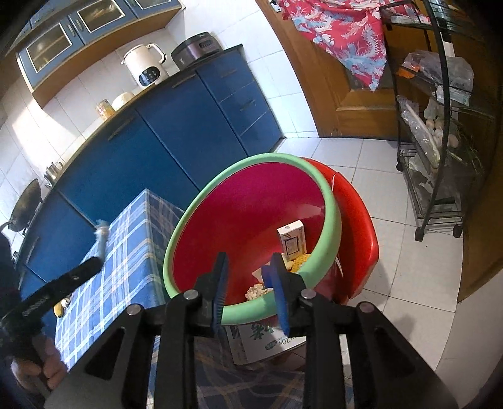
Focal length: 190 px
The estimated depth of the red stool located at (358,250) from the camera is 21.8 centimeters.
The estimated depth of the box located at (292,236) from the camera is 36.8 centimeters.
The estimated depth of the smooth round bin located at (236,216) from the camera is 36.6 centimeters.
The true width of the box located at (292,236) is 5.0 centimeters.
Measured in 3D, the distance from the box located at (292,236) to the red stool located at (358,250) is 16.1 centimeters.
